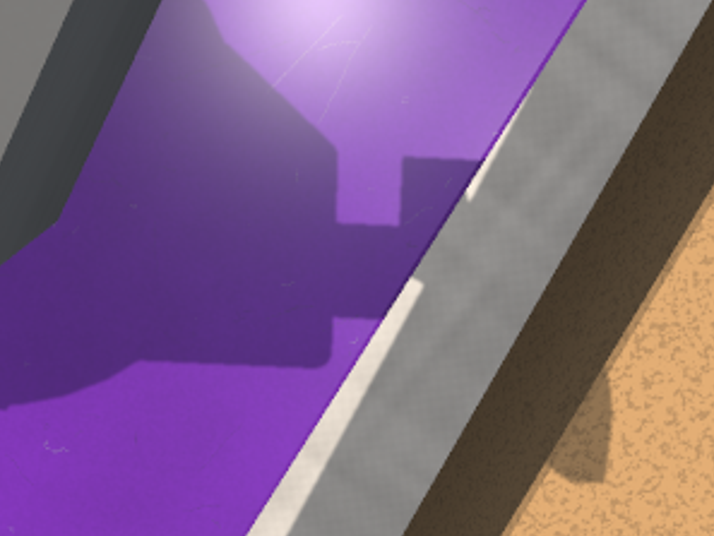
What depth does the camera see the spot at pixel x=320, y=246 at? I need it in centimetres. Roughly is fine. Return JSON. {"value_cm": 15}
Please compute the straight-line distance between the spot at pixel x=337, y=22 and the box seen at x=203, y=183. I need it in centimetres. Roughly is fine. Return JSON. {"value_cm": 3}
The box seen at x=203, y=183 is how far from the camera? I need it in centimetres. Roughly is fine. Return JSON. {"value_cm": 15}
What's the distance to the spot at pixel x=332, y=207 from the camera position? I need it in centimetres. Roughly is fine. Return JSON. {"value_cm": 15}
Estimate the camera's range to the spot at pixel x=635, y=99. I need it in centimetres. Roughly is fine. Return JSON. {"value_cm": 18}
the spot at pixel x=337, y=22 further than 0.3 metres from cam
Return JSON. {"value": false}
